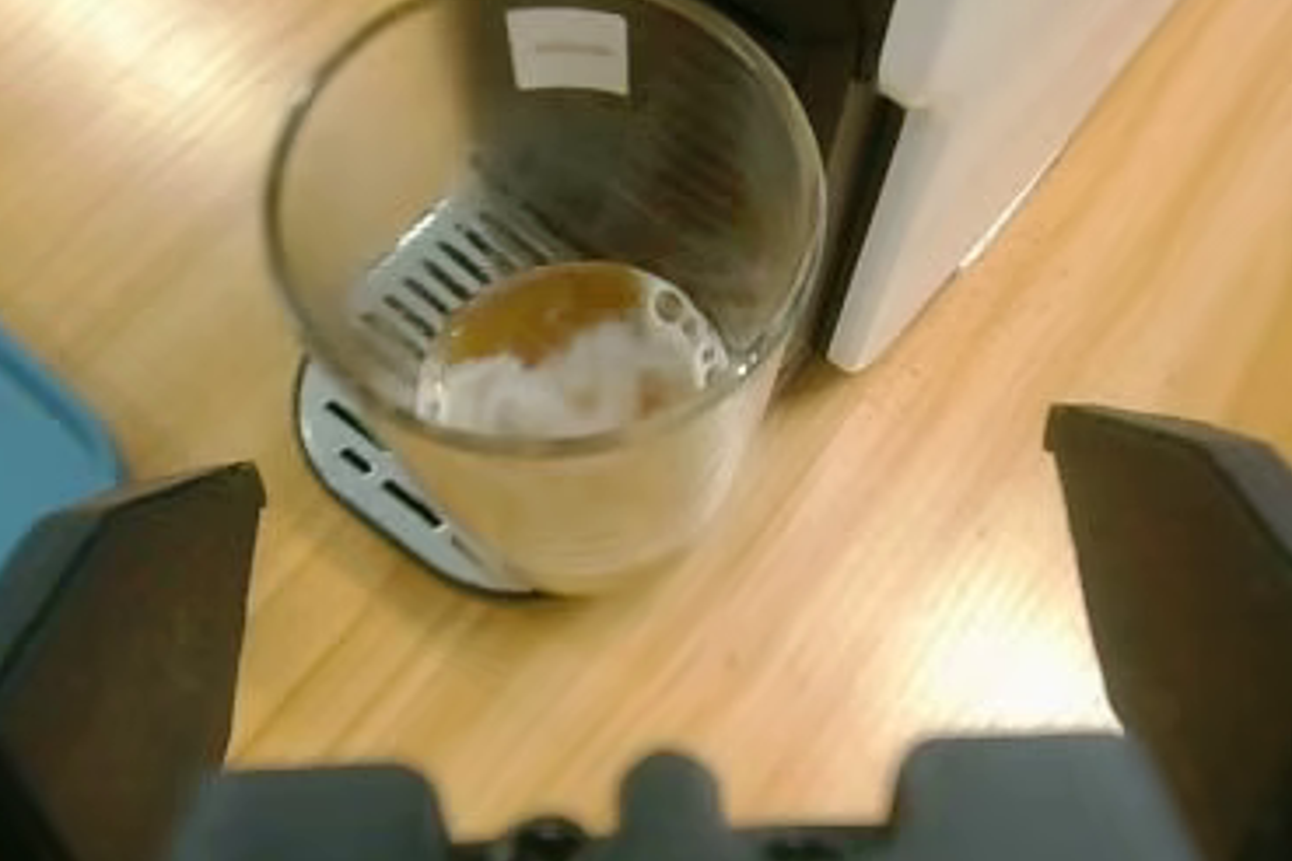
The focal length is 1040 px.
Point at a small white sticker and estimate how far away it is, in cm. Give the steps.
Position in the image: (568, 54)
Opposite edges: (512, 50), (628, 50)
Size in pixels = 628 - 512 = 116 px
Real size ~ 1.8 cm
Distance = focal length * real size / size in pixels = 1040 * 1.8 / 116 = 16.1 cm
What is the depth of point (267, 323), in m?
0.25
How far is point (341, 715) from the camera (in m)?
0.22
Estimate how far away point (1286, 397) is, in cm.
24.3
